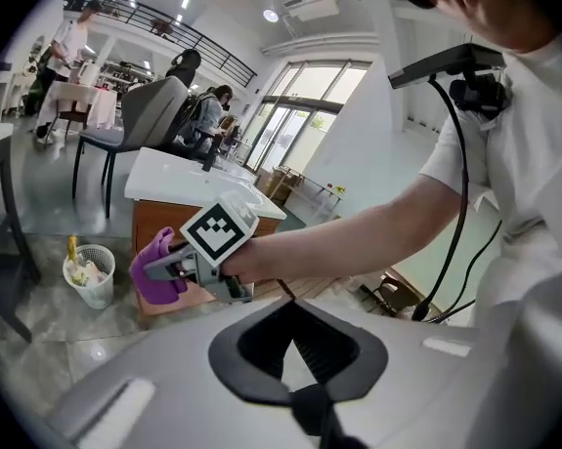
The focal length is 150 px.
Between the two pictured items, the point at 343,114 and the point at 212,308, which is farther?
the point at 343,114

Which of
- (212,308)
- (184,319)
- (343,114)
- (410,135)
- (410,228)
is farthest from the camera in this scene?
(343,114)

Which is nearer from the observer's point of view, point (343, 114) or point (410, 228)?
point (410, 228)

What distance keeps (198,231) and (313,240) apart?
0.498ft

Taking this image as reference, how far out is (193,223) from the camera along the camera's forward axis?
0.159m

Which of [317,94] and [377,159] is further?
[317,94]

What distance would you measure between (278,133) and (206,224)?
4893mm

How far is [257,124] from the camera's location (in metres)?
4.789

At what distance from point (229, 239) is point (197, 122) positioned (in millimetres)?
1451

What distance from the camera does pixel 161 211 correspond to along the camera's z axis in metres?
0.342

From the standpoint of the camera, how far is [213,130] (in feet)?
3.924

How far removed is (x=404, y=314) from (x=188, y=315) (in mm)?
2823

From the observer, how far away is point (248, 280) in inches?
8.79

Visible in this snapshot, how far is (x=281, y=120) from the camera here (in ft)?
13.311

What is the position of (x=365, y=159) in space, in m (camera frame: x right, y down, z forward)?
(1.546, -1.224, 2.376)

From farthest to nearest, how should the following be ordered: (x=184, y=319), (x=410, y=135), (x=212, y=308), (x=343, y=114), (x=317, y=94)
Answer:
(x=317, y=94) > (x=343, y=114) > (x=410, y=135) > (x=212, y=308) > (x=184, y=319)

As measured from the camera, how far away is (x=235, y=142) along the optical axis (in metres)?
5.026

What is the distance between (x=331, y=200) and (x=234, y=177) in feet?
6.601

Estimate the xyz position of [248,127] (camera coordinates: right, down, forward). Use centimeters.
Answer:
(-127.6, -372.8, 506.6)

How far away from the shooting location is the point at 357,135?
8.023 feet

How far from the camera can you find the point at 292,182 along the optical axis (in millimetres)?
3017

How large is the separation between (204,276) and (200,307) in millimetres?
934

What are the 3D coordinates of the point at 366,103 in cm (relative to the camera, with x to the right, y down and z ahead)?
(172.5, -254.5, 228.9)
